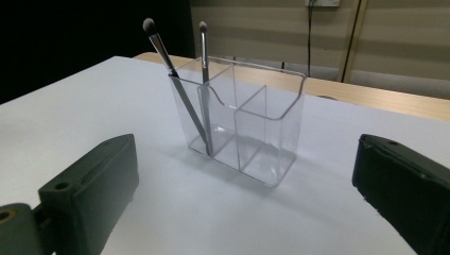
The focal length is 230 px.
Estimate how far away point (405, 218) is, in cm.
7.0
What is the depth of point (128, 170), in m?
0.082
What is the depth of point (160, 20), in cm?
114.0
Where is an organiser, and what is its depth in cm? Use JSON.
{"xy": [247, 113], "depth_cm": 19.7}
